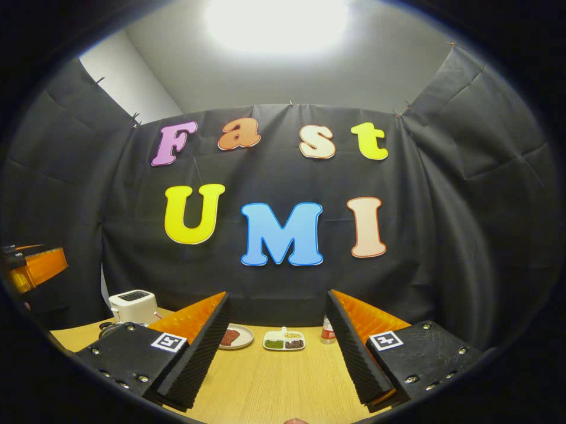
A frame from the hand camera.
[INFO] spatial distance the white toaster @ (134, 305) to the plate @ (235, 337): 41.5cm
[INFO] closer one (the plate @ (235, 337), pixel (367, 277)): the plate @ (235, 337)
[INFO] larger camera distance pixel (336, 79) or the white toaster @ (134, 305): pixel (336, 79)
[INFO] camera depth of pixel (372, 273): 72.9cm
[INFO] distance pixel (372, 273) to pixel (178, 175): 108.7cm
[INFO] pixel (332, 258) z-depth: 76.0cm
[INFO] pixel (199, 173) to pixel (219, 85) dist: 184.9cm
